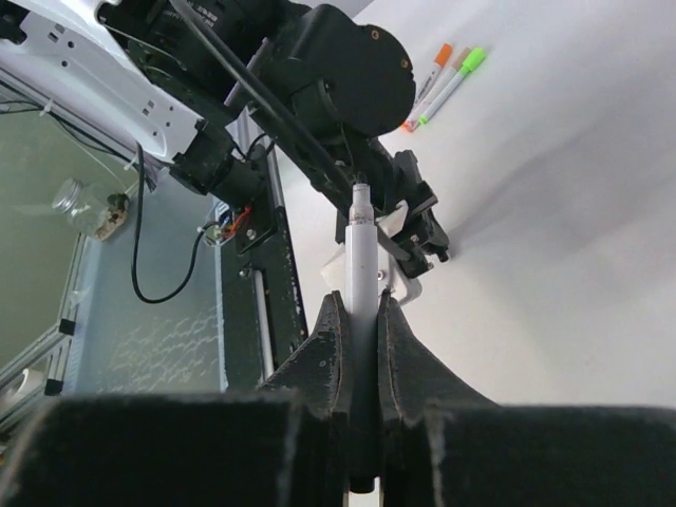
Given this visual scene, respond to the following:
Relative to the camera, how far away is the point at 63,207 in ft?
2.955

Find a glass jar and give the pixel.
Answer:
[77,204]

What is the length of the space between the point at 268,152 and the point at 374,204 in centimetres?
42.6

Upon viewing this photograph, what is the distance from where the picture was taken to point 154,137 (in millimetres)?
533

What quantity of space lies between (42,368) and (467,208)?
834 mm

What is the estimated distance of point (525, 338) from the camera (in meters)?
0.344

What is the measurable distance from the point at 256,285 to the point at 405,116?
38.7cm

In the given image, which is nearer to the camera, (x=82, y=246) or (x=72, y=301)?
(x=72, y=301)

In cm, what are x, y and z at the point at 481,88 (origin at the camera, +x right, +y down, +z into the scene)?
(16.0, -18.5, 49.6)

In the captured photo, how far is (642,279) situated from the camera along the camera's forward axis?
0.309 meters

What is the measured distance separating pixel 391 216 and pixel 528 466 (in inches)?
11.16

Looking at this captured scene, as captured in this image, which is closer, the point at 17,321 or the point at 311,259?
the point at 311,259

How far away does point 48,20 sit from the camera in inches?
17.08

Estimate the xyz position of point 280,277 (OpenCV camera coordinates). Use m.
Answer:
(-0.069, 0.029, 0.567)

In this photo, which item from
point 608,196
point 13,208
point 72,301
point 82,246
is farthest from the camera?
point 13,208

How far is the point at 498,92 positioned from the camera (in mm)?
477

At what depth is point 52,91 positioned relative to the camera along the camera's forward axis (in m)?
0.822

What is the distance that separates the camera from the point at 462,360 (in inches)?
14.57
